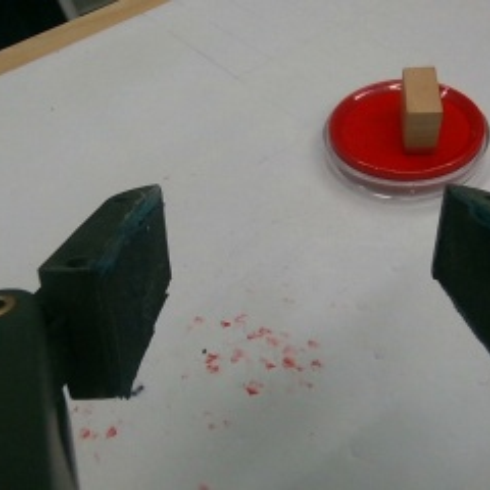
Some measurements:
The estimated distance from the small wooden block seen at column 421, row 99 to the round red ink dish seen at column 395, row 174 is three centimetres.
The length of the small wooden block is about four centimetres.
